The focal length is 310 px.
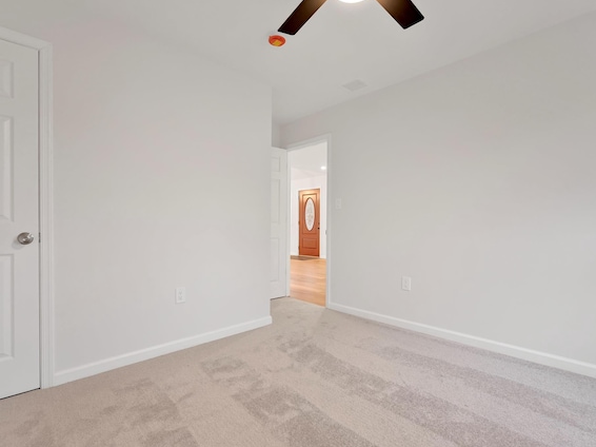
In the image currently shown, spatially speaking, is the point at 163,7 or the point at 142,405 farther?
the point at 163,7

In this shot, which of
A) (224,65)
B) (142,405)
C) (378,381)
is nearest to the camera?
(142,405)

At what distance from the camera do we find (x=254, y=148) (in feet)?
9.82

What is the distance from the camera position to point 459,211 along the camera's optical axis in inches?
107

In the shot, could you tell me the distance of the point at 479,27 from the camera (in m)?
2.25

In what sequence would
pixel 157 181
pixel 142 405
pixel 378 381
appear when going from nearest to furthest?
pixel 142 405 → pixel 378 381 → pixel 157 181

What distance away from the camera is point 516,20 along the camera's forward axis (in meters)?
2.17

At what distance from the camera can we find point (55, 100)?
1912mm

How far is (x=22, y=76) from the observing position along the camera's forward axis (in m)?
1.81

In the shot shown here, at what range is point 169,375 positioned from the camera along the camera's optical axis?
6.64ft

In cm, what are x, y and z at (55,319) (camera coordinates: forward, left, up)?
(190, 153, -61)

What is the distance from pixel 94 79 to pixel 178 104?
576 millimetres

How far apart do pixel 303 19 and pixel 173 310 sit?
2.20 meters

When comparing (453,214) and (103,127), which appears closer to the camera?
(103,127)

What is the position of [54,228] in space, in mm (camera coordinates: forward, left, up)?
(1901, 1523, -31)

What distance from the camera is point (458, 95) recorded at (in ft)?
8.90

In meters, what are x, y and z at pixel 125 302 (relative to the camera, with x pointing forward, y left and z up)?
(2.19, 1.24, -0.57)

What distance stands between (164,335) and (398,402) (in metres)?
1.75

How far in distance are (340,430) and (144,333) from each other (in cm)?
159

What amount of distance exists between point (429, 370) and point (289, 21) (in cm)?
238

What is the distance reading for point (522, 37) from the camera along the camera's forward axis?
93.0 inches

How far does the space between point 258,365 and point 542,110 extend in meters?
2.79

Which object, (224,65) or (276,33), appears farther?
(224,65)
